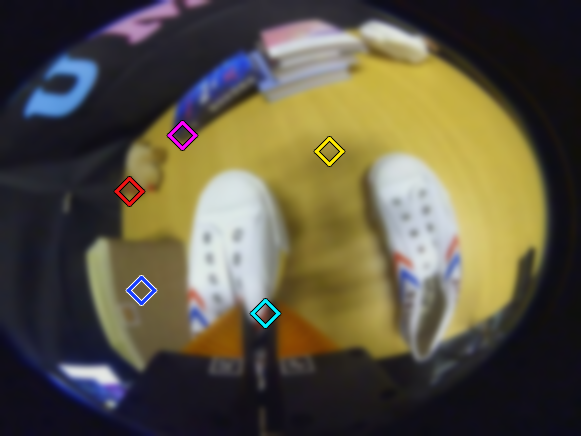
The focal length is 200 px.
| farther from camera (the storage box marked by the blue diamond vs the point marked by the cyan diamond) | the storage box marked by the blue diamond |
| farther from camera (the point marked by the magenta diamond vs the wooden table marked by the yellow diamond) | the point marked by the magenta diamond |
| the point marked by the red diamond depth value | 38.9 cm |
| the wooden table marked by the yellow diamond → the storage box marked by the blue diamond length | 36.0 cm |
